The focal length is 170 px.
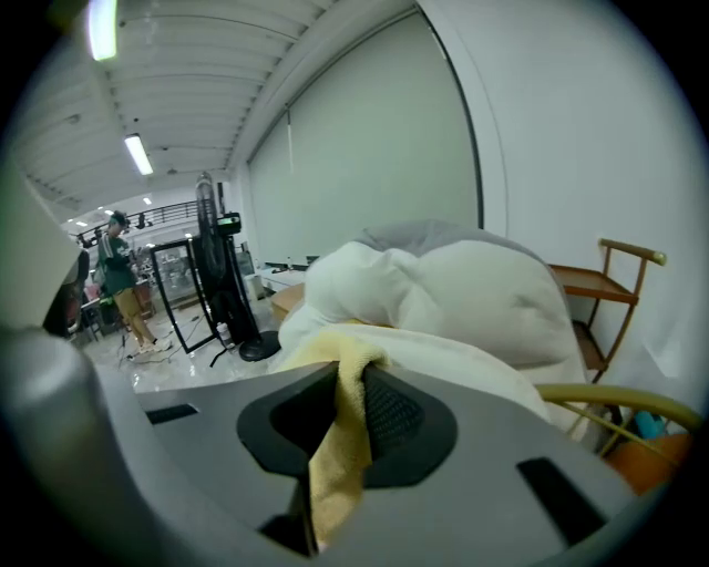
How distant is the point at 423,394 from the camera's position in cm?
6.3

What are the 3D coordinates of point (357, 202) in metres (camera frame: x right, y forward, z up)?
(0.006, 1.271, 0.619)

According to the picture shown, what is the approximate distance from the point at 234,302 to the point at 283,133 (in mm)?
2203

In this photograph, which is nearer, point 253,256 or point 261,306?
point 261,306

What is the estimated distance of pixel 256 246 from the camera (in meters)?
3.184

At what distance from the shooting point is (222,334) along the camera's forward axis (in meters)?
1.154

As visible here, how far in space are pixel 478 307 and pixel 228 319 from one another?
6.023 ft

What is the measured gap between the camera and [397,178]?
992 mm

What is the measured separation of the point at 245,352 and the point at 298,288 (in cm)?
73.4

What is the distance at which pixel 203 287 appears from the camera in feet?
4.144

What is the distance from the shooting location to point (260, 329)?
1.699 metres

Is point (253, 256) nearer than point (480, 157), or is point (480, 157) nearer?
point (480, 157)

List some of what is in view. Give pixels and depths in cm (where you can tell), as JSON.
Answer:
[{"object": "puffy back cushion", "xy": [466, 294], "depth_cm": 19.3}, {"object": "yellow cloth", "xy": [336, 466]}]

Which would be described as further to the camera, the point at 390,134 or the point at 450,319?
the point at 390,134

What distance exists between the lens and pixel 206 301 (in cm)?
129.8

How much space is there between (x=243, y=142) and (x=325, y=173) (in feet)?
7.835

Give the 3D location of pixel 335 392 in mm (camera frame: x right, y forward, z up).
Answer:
(-14, 96, -74)

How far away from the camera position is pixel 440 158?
771 millimetres
